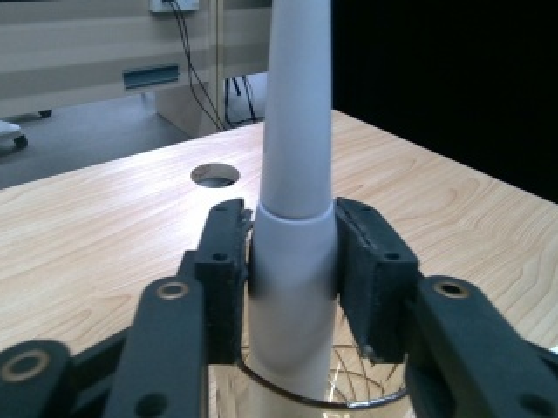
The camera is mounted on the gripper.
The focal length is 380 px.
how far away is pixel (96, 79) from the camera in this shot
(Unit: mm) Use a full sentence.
The distance from the camera to pixel (96, 79) is 1177 mm.
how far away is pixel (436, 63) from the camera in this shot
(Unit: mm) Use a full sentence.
The distance from the camera to pixel (436, 63) is 930 mm.
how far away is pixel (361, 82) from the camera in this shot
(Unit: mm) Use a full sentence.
The distance from the camera to pixel (361, 82) is 1141 mm.
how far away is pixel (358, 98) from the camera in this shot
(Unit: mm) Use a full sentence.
The distance from the camera to pixel (358, 98) is 1171 mm.
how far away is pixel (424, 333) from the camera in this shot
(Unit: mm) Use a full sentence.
The distance from the camera to pixel (424, 333) is 66 mm.
